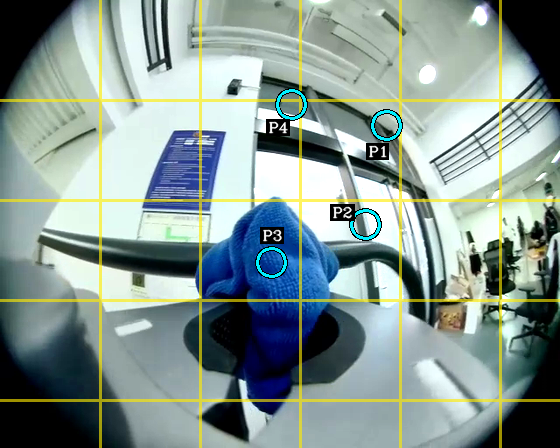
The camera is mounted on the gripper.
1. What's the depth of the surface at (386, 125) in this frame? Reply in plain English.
2.33 m, roughly.
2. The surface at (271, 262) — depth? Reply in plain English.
It's about 0.05 m away.
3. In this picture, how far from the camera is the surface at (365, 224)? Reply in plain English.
1.02 m, roughly.
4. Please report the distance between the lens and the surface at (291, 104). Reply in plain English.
The depth is 1.71 m.
